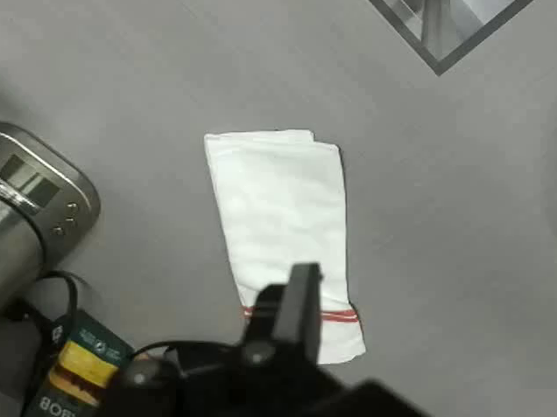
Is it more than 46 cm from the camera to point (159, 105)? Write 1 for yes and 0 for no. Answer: 1
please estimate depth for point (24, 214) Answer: About 78.1 cm.
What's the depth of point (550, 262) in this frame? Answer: About 72.1 cm.
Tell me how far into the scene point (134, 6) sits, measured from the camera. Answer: About 67.5 cm.
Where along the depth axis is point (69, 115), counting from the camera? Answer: About 76.7 cm.
